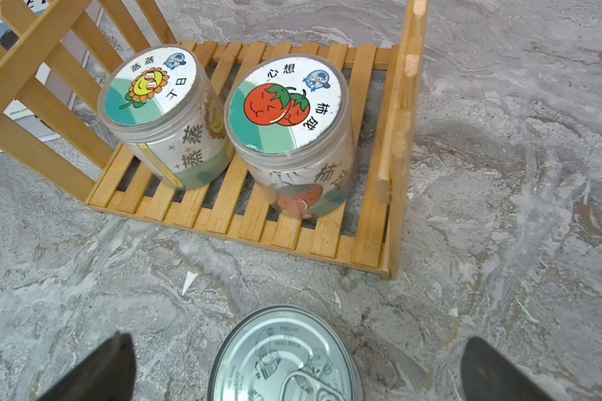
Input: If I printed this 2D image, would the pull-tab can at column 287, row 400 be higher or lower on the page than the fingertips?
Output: lower
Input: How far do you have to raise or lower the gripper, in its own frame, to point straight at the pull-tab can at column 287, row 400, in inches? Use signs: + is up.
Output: -3.5
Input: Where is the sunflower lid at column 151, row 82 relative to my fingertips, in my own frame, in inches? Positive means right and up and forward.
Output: -4.5, +0.6, +7.9
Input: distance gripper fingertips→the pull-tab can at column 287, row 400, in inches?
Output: 3.8
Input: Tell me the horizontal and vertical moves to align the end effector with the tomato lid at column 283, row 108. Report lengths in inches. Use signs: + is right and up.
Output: -0.4, +0.5
